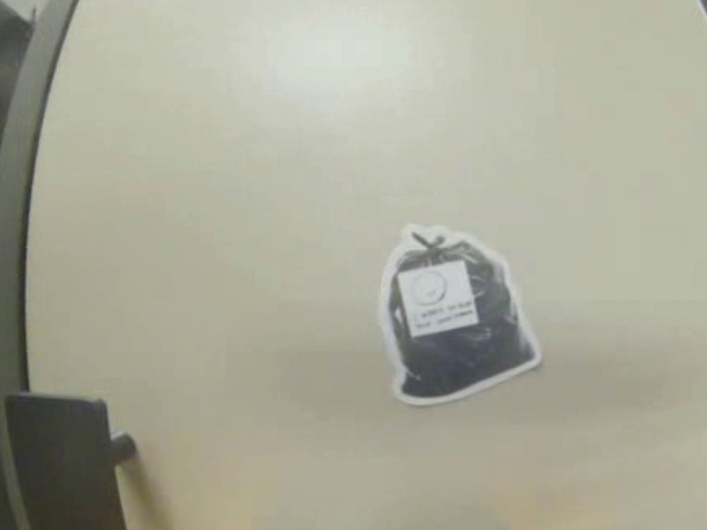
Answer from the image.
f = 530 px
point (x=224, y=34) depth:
17.2 centimetres
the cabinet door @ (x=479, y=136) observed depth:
15.5 centimetres
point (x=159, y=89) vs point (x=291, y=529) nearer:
point (x=291, y=529)
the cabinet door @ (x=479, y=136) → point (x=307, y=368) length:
9.4 centimetres
